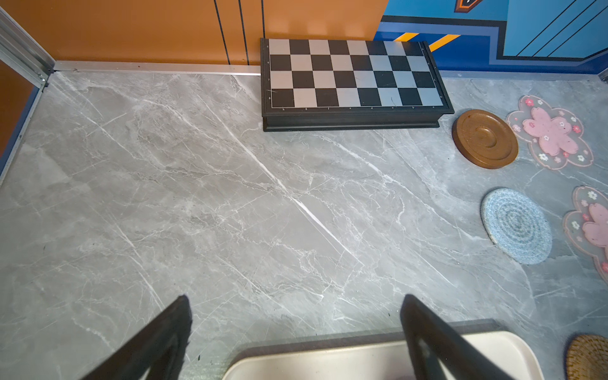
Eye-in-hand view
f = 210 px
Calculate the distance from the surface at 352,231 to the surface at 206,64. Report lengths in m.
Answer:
0.396 m.
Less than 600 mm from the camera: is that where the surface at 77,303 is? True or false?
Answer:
True.
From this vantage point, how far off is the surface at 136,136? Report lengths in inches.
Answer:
13.3 in.
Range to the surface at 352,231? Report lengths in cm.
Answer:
31.0 cm.
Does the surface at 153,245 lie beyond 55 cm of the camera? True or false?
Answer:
False.
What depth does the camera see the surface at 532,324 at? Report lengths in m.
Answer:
0.284 m.
